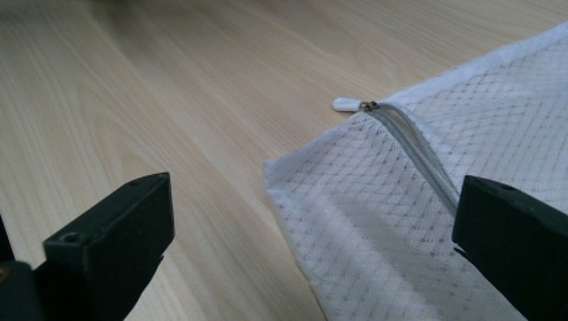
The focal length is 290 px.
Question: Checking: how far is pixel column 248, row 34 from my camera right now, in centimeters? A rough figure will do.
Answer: 24

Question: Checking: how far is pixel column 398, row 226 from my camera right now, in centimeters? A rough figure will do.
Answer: 15

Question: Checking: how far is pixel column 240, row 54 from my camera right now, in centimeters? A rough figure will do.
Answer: 23

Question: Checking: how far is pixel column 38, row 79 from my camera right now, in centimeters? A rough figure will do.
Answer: 22

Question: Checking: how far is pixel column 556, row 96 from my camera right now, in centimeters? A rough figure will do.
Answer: 19

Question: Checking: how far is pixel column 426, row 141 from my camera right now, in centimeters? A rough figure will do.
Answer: 17

